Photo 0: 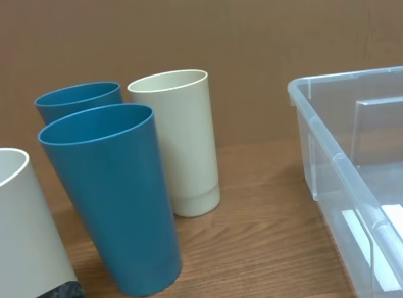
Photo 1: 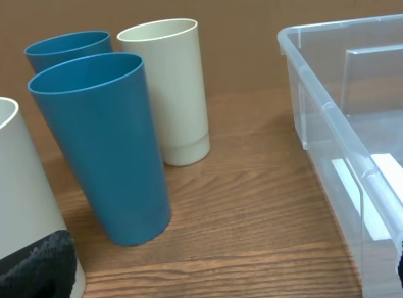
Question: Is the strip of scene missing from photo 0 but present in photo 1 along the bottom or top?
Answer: Bottom.

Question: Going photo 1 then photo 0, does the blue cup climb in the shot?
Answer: No.

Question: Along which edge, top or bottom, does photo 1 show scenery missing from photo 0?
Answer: Bottom.

